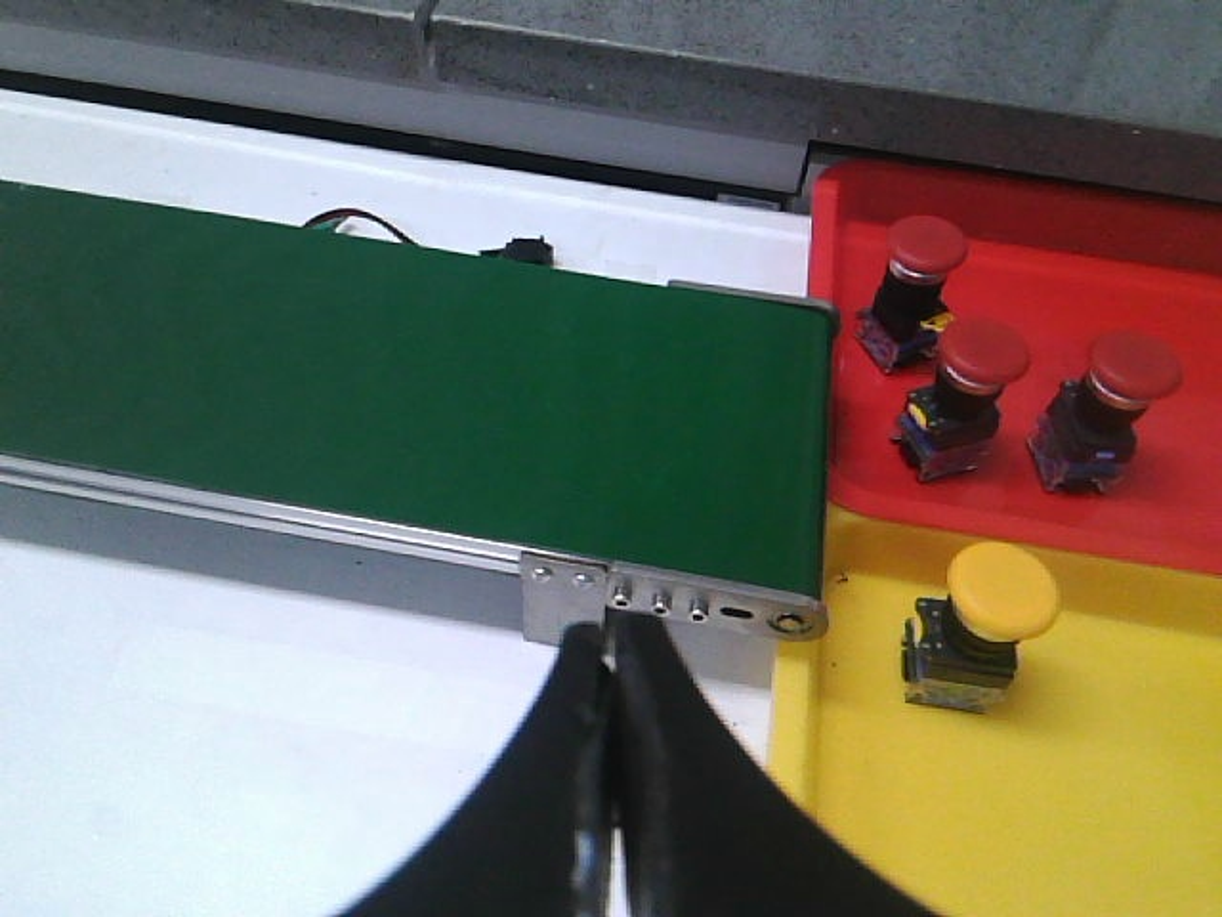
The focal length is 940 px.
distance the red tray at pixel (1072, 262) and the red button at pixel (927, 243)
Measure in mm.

About 168 mm

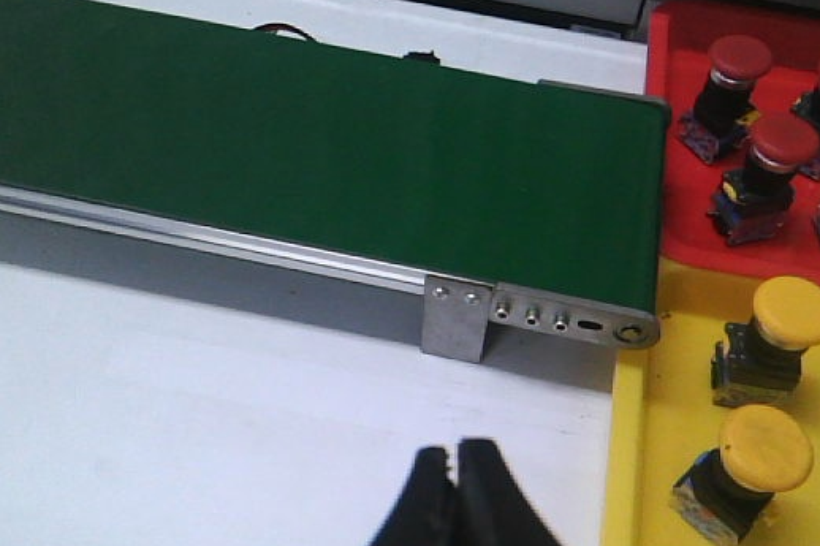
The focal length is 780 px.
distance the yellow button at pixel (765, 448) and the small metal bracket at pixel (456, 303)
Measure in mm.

About 152 mm

